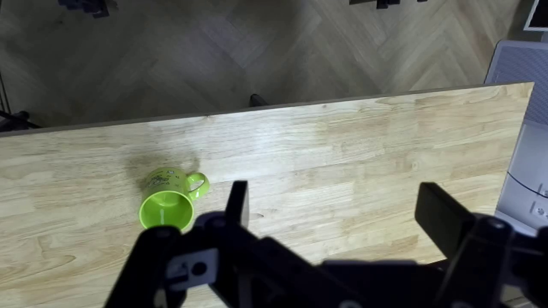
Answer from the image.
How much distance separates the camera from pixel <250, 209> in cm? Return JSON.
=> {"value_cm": 67.2}
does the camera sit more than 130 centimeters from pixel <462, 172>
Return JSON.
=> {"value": false}
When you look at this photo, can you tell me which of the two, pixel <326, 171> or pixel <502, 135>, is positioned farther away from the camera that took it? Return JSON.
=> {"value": "pixel <502, 135>"}
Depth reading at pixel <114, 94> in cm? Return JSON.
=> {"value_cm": 113.6}
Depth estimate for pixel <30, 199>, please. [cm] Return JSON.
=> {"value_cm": 53.7}
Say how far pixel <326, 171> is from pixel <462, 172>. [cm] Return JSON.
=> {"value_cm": 39.2}
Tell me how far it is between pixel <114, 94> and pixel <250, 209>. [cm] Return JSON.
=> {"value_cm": 78.0}
